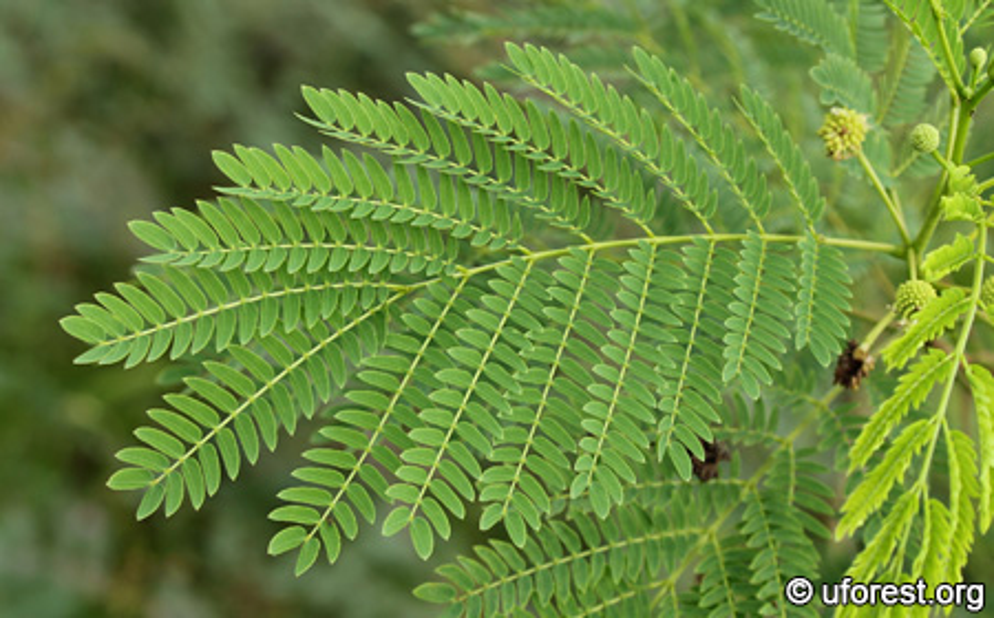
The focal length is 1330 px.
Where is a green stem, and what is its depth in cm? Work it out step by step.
Location: (679, 239)
Edges: (405, 288), (900, 248)
Size in the image = √((900 - 405)² + (288 - 248)²) = 497 px
Real size ≈ 10.7 cm
Depth = focal length · real size / size in the image = 1330 · 10.7 / 497 = 28.6 cm
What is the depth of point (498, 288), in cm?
27.4
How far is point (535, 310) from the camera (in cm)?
27.5
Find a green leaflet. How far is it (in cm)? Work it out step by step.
Location: (758, 316)
Edges: (749, 393), (765, 241)
Size in the image = √((765 - 749)² + (393 - 241)²) = 153 px
Real size ≈ 3.1 cm
Depth = focal length · real size / size in the image = 1330 · 3.1 / 153 = 26.9 cm
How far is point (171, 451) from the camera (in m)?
0.26
